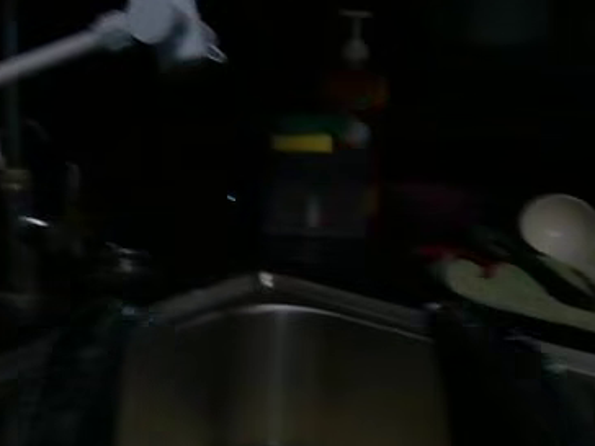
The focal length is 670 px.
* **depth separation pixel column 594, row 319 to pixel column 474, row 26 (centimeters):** 30.5
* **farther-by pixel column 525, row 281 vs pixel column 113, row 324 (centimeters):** 54.9
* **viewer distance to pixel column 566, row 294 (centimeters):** 59.8
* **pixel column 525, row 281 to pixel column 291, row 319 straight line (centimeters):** 22.1
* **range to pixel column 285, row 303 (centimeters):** 64.1
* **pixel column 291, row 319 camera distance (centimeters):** 62.8
